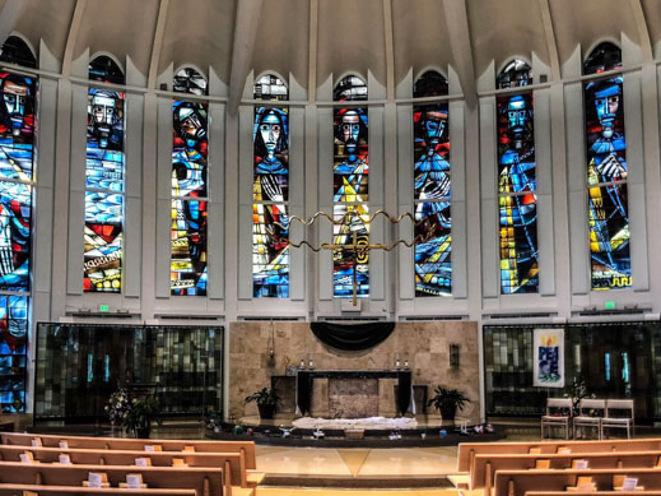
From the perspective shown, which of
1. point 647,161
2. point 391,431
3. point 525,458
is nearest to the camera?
point 525,458

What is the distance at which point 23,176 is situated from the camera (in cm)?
1939

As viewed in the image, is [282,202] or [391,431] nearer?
[391,431]

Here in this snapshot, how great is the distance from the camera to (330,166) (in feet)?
71.0

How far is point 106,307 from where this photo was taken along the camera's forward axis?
19758mm

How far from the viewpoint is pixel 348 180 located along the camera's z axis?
21700 millimetres

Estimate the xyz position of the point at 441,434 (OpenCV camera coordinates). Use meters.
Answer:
(2.05, 3.45, 15.57)

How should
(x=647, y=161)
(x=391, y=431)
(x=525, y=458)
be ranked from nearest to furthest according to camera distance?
(x=525, y=458) → (x=391, y=431) → (x=647, y=161)

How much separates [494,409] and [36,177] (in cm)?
1189

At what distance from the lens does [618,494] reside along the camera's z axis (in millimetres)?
5840

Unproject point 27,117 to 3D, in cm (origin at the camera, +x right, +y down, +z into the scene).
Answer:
(-699, -300, 1969)

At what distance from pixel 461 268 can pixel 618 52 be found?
249 inches

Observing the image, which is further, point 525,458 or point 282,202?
point 282,202

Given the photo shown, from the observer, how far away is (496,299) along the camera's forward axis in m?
20.3

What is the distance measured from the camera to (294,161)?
853 inches

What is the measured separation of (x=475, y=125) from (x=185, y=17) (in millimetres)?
7674

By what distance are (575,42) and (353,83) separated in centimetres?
569

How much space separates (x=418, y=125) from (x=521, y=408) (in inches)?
297

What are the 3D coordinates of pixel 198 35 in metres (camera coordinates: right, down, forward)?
(-3.31, -5.32, 21.20)

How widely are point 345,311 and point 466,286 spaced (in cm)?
306

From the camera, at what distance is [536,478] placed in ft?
23.5

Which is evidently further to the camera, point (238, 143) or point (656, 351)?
point (238, 143)

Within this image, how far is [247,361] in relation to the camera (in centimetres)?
2053
